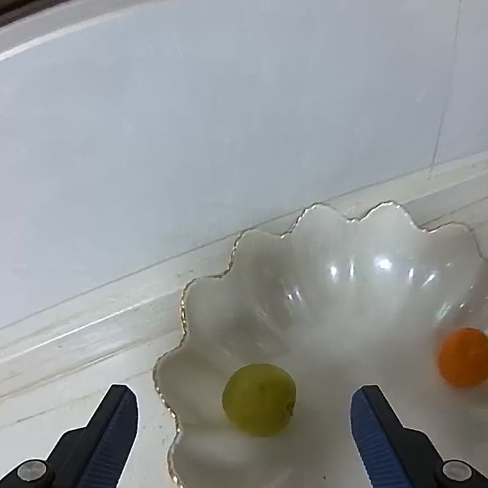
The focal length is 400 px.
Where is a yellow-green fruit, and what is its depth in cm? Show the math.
Position in the image: (261, 392)
Endpoints: (223, 391), (294, 407)
Apparent size = sqrt((294 - 223)^2 + (407 - 391)^2) = 73 px
Real size ≈ 4.6 cm
Distance from the camera = focal length * real size / apparent size = 400 * 4.6 / 73 = 25.2 cm
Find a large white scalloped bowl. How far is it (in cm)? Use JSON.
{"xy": [344, 302], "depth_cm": 32.3}
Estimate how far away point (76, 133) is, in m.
0.203
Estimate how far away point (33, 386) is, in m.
0.310
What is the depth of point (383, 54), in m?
0.244
